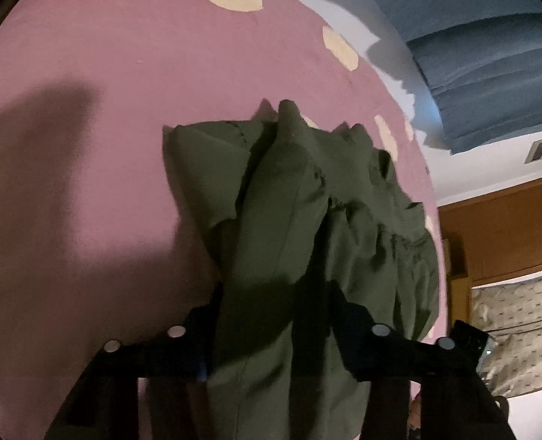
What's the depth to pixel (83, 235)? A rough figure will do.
6 centimeters

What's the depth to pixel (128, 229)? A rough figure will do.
8 centimeters

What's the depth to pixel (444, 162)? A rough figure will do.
118 centimeters

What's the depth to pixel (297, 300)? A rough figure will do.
10 centimeters

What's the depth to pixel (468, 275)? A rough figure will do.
126 centimeters

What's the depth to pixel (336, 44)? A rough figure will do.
30 centimeters

